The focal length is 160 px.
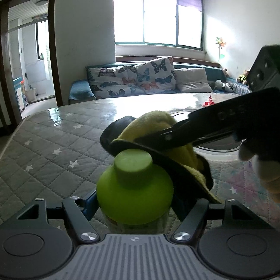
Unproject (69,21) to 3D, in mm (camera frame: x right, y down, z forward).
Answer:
(-813, -1441, 1383)

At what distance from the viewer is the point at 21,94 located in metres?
2.41

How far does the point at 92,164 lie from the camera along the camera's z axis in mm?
281

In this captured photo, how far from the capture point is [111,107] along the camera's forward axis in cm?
53.5

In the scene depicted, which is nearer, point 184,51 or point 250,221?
point 250,221

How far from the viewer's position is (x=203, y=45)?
271.4cm

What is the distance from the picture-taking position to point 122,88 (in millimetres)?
1698

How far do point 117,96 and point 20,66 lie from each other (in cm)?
312.4

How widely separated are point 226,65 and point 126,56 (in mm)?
1755

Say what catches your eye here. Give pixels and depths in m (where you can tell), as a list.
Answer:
- green bottle [135,189]: 0.101 m
- yellow cloth [156,123]
- bench [49,146]: 0.330 m

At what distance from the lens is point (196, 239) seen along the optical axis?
0.191 ft

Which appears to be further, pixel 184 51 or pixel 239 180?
pixel 184 51

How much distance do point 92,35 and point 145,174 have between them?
2.06 metres

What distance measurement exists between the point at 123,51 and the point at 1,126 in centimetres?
217.9

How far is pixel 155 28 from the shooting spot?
2.38m

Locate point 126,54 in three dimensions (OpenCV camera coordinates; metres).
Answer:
(-0.214, -1.411, 2.360)

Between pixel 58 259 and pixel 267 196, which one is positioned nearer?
pixel 58 259

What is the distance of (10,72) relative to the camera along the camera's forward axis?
59.96 inches
